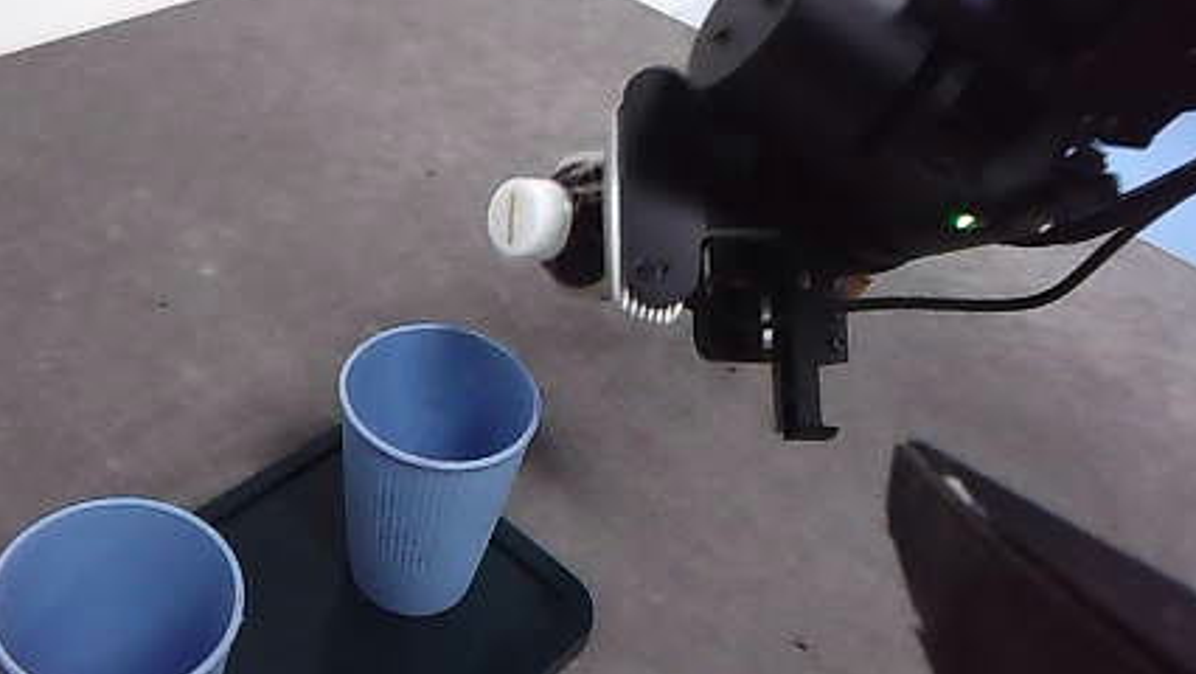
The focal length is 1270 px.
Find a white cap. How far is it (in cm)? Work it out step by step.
Position in the image: (532, 209)
Endpoints: (530, 178), (530, 256)
Apparent size = 256 - 178 = 78 px
Actual size ≈ 2.9 cm
Distance from the camera = focal length * actual size / apparent size = 1270 * 2.9 / 78 = 47.2 cm
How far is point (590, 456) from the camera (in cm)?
67.1
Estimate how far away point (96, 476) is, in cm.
61.5
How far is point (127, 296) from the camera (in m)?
0.73
